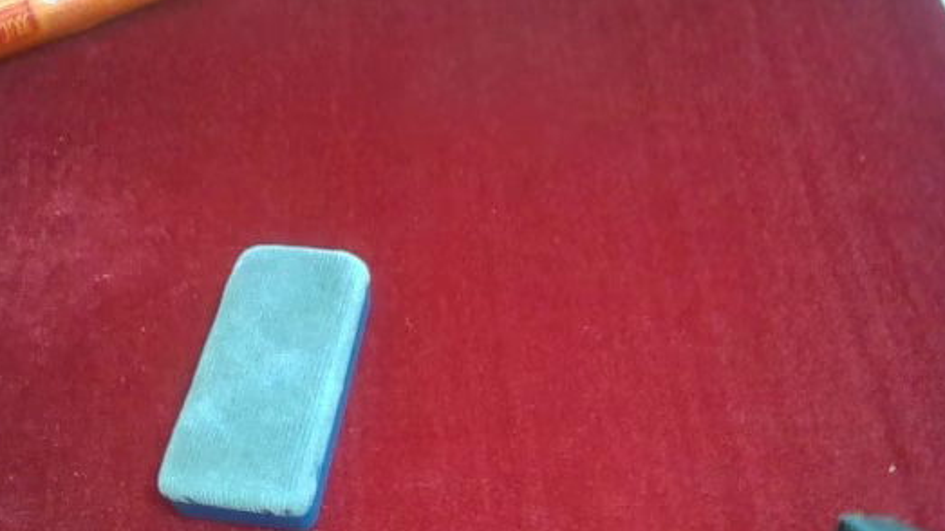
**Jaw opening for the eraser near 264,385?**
5.6 cm

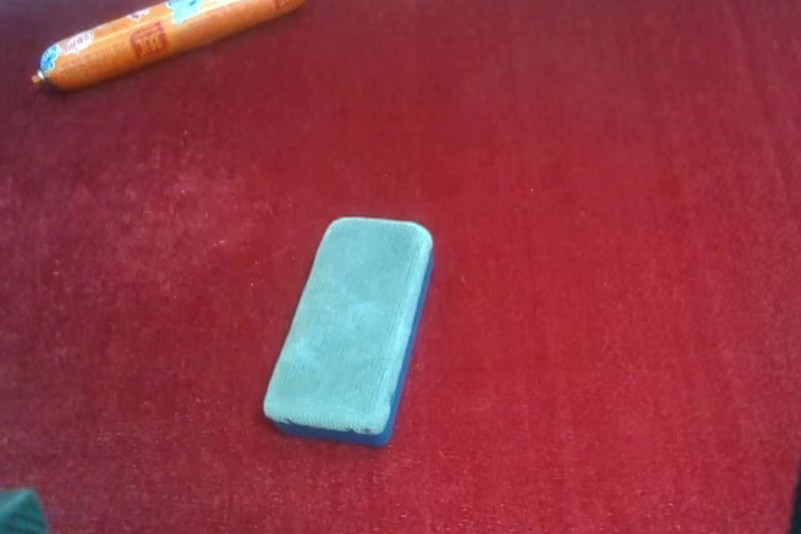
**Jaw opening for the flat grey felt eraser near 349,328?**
5.6 cm

